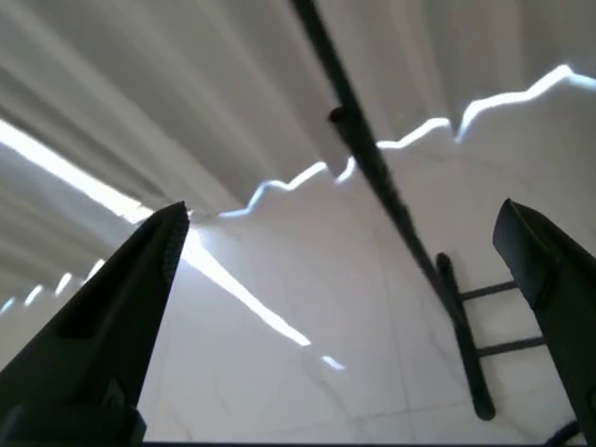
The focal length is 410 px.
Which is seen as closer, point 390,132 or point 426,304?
point 426,304

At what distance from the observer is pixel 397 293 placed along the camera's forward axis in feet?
3.626

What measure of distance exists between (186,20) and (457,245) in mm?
922

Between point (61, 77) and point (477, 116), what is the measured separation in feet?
4.033

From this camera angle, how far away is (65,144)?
127.4 centimetres

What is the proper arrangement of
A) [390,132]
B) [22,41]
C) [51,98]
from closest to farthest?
[22,41] → [51,98] → [390,132]

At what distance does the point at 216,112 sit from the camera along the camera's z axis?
4.113 feet

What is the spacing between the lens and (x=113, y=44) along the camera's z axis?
1050 millimetres

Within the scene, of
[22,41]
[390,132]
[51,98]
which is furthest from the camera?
[390,132]

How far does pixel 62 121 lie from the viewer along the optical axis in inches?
47.65

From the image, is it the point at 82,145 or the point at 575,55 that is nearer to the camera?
the point at 575,55

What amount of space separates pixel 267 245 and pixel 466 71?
2.742 feet

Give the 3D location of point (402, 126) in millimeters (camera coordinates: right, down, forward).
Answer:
(351, -325, 1338)

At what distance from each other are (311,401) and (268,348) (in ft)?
0.691

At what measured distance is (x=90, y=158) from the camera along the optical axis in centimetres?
133.2

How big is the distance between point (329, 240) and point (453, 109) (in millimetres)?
566

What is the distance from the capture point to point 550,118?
115.4cm

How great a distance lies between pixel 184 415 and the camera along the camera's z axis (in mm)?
1209

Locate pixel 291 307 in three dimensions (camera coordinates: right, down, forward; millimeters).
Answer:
(-19, 258, 1243)

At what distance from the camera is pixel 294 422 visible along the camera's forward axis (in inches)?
41.26

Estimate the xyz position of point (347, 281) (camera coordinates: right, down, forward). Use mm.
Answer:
(147, 172, 1201)

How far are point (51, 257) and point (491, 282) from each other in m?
1.697
